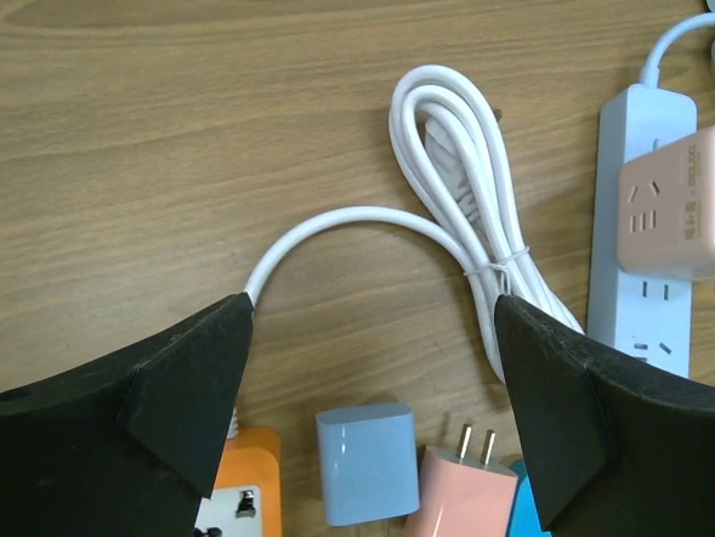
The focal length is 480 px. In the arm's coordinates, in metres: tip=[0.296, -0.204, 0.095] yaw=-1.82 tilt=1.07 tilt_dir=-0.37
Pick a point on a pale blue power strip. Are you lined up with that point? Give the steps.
Pale blue power strip: pixel (637, 312)
Spot straight below the gripper: (342, 315)
Error right in the image ≈ 0.144 m
Error up in the image ≈ 0.001 m
Image right, in the arm's axes = (cos(yaw), sin(yaw)) = (cos(-1.82), sin(-1.82)) = (-0.247, -0.969)
Image up, in the arm's axes = (-sin(yaw), cos(yaw)) = (0.969, -0.247)
Move = error right × image right + error up × image up = 0.144 × (-0.247, -0.969) + 0.001 × (0.969, -0.247) = (-0.035, -0.140) m
New position = tip + move = (0.296, -0.204) + (-0.035, -0.140) = (0.261, -0.344) m
Length of the move = √((-0.035)² + (-0.140)²) = 0.144 m
Lined up (within 0.02 m)? 0.144 ≥ 0.02, so no
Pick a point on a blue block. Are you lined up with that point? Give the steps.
Blue block: pixel (365, 440)
Spot straight below the gripper: (342, 315)
Error right in the image ≈ 0.007 m
Error up in the image ≈ -0.053 m
Image right, in the arm's axes = (cos(yaw), sin(yaw)) = (cos(-1.82), sin(-1.82)) = (-0.247, -0.969)
Image up, in the arm's axes = (-sin(yaw), cos(yaw)) = (0.969, -0.247)
Move = error right × image right + error up × image up = 0.007 × (-0.247, -0.969) + (-0.053) × (0.969, -0.247) = (-0.053, 0.006) m
New position = tip + move = (0.296, -0.204) + (-0.053, 0.006) = (0.243, -0.198) m
Length of the move = √((-0.053)² + 0.006²) = 0.053 m
Lined up (within 0.02 m)? 0.053 ≥ 0.02, so no
